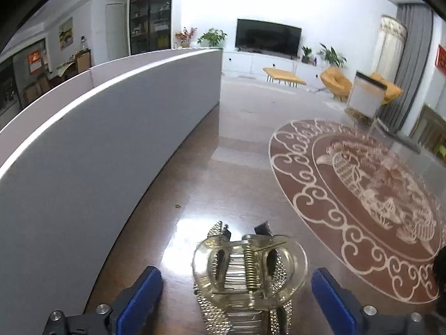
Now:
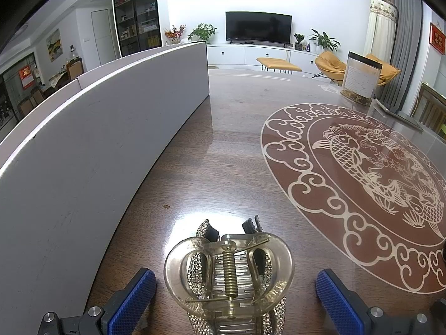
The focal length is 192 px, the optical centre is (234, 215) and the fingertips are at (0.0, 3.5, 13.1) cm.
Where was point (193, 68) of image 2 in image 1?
[207, 74]
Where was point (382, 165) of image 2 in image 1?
[379, 183]
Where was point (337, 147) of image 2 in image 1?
[339, 163]
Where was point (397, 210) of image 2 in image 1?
[391, 225]
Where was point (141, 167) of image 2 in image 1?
[153, 167]
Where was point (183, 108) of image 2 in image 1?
[195, 113]
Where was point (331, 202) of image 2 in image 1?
[332, 214]
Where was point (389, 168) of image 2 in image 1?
[386, 187]
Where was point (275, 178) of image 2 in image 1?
[281, 188]
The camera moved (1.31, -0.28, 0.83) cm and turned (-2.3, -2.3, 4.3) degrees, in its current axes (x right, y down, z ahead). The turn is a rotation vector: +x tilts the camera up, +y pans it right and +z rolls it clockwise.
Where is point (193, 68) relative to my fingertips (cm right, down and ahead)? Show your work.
In image 1: (207, 74)
Lens distortion: too large to triangulate
Estimated depth ≈ 19.7 cm
Right of the camera ≈ -5.5 cm
Down from the camera ≈ -19.8 cm
Offset = (right, down, depth) - fingertips = (-5.5, -19.8, 19.7) - (0.0, 3.5, 13.1) = (-5.5, -23.3, 6.6) cm
If I closed now, would that point be between the fingertips? no
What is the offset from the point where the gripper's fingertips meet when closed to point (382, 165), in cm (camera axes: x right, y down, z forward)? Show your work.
In image 1: (379, 183)
Lens distortion: too large to triangulate
Estimated depth ≈ 18.5 cm
Right of the camera ≈ 18.9 cm
Down from the camera ≈ -6.4 cm
Offset = (right, down, depth) - fingertips = (18.9, -6.4, 18.5) - (0.0, 3.5, 13.1) = (18.9, -9.9, 5.4) cm
If I closed now, would that point be between the fingertips? no
